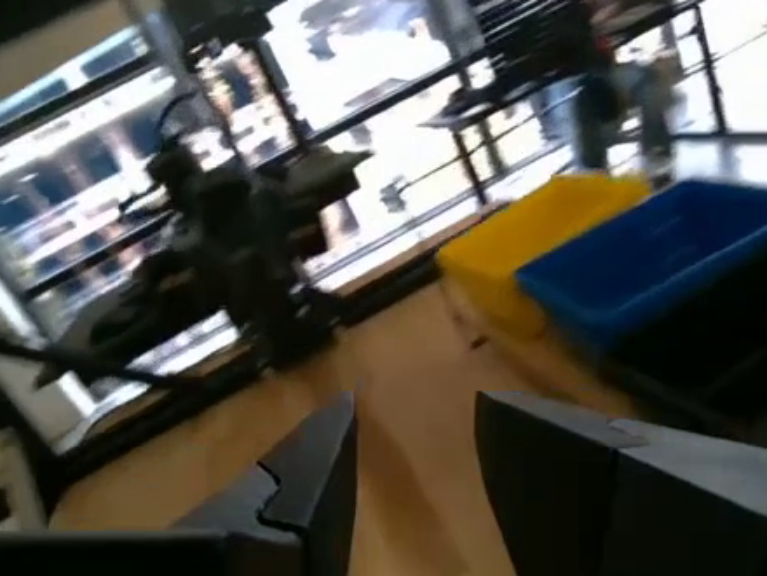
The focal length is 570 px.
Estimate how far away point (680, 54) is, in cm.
305.2
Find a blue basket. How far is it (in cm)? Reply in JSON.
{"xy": [609, 280], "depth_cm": 41.8}
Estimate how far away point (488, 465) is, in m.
0.096
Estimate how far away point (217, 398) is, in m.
0.757
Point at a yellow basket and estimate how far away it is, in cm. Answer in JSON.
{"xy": [577, 199], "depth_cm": 53.4}
